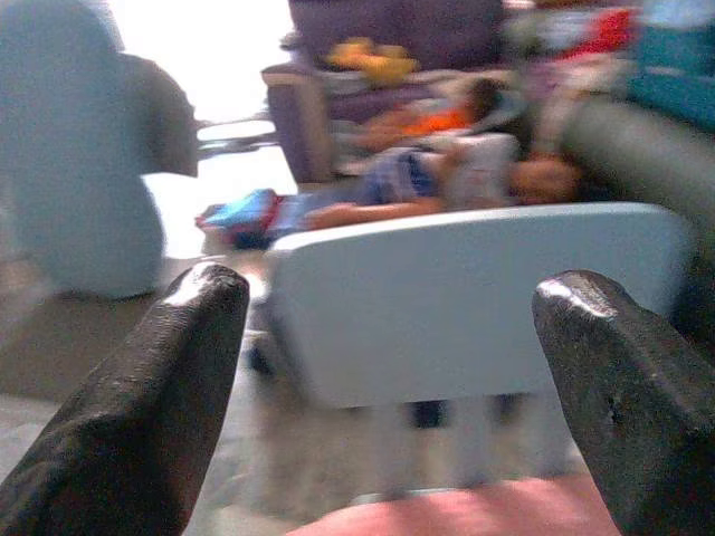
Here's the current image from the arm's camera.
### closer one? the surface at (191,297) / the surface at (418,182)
The surface at (191,297)

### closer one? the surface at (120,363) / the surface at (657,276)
The surface at (120,363)

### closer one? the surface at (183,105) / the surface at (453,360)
The surface at (453,360)

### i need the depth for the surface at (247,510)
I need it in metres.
0.863 meters

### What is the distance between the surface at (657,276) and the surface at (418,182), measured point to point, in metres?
0.726 meters

